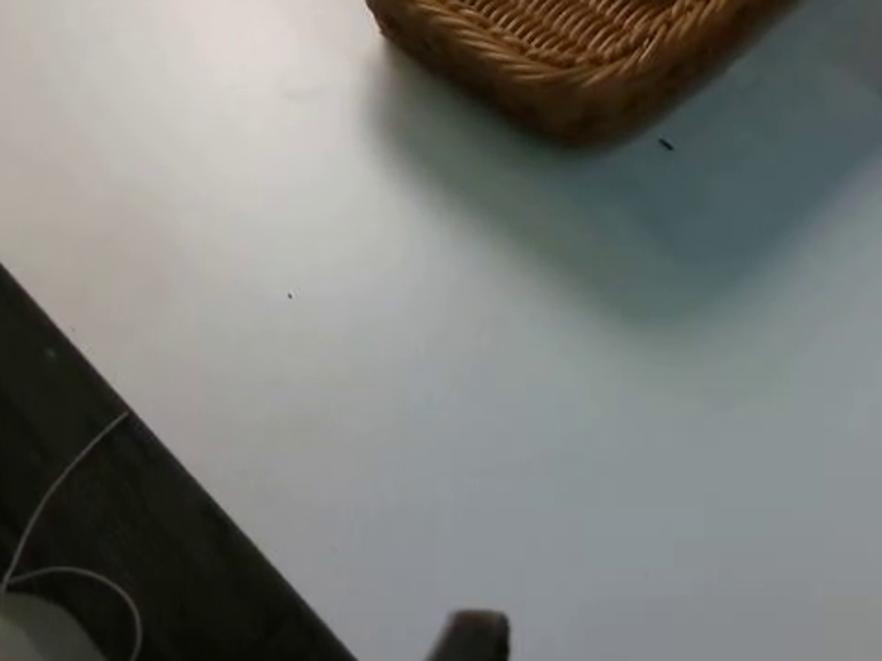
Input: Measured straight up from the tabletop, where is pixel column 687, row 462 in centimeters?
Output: about 0 cm
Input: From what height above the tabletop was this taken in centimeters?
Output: about 37 cm
